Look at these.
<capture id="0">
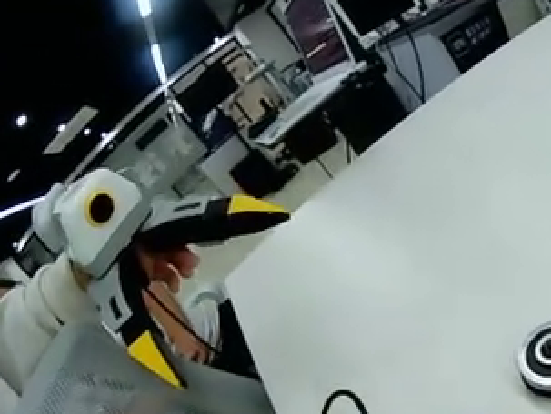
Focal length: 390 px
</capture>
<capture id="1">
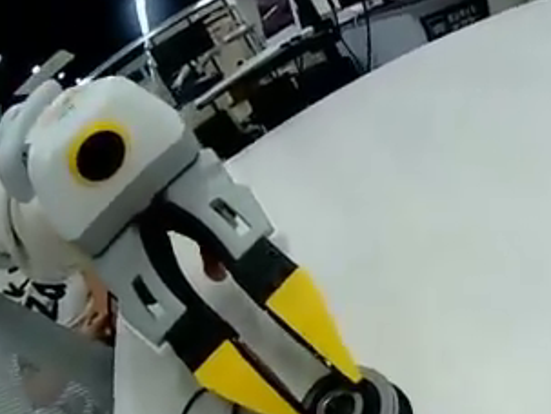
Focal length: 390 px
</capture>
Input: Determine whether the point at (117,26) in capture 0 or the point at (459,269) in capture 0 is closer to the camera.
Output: The point at (459,269) in capture 0
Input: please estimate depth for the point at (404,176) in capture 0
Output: About 0.477 m
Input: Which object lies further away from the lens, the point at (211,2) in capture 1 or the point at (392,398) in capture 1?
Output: The point at (211,2) in capture 1
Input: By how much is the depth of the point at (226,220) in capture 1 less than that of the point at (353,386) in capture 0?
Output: 0.085 m
